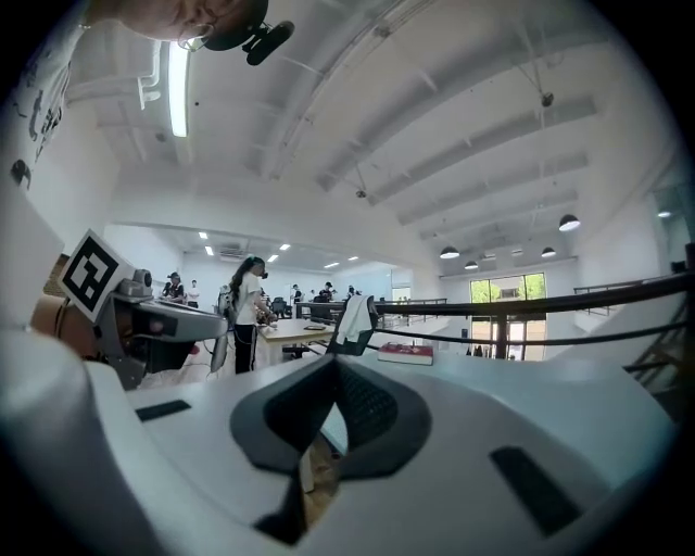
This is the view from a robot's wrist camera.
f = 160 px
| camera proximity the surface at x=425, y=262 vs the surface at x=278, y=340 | surface at x=278, y=340 |
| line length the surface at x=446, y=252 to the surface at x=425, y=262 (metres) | 1.9 |
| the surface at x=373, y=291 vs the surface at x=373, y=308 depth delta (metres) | 4.1 |
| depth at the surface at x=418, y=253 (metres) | 5.4 |
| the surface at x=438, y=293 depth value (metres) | 6.0 |
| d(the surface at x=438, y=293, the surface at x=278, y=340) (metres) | 6.5 |
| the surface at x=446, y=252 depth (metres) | 3.8 |
